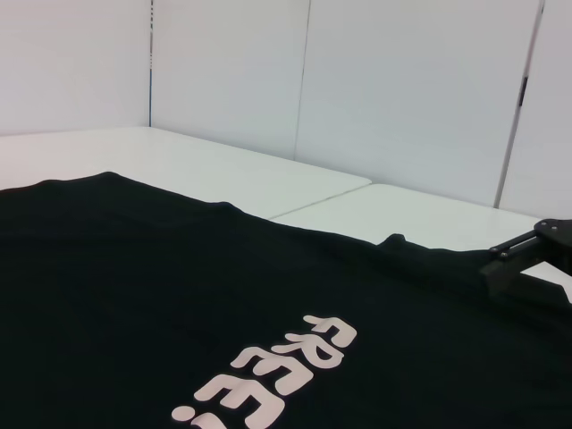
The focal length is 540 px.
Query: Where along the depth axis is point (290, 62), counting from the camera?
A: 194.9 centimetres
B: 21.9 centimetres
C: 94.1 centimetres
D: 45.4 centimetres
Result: C: 94.1 centimetres
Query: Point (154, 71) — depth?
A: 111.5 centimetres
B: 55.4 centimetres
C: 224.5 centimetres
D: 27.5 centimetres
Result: A: 111.5 centimetres
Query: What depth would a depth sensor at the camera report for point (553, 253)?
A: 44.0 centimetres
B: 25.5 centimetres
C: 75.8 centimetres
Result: A: 44.0 centimetres
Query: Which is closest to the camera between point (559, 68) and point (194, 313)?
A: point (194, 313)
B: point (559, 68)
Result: A: point (194, 313)
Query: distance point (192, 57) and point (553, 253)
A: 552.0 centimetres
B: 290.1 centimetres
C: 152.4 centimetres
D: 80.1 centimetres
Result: D: 80.1 centimetres
